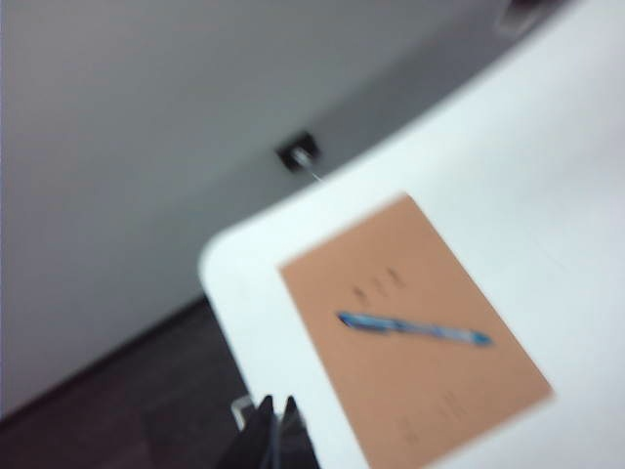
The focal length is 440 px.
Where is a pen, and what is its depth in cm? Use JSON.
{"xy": [361, 321], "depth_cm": 47.1}
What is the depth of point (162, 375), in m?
1.298
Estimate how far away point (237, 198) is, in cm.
104.9
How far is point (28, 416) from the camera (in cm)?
137.9
